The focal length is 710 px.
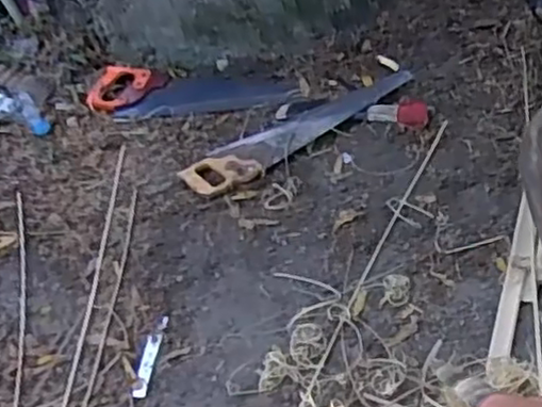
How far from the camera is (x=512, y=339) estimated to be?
3.534 ft

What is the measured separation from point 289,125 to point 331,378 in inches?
24.74

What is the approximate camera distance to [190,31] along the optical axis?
1.762m

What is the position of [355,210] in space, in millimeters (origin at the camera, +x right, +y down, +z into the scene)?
(167, 14, 1378)

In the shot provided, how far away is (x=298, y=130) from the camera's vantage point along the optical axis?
60.38 inches

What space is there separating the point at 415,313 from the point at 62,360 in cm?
59.3

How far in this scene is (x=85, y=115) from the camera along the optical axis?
1.717m

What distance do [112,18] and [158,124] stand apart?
0.960ft

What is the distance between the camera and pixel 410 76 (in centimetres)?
156.4

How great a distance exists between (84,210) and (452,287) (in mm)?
754

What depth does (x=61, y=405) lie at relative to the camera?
1.237 meters

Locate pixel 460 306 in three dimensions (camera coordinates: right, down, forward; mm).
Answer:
(322, 176, 1171)

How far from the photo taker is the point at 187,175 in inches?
60.50

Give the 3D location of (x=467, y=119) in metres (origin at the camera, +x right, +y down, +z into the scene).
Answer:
(0.415, -0.178, 1.456)

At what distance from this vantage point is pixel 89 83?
1782 mm

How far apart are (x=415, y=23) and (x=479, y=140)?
0.352 meters

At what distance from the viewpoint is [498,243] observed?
4.052ft
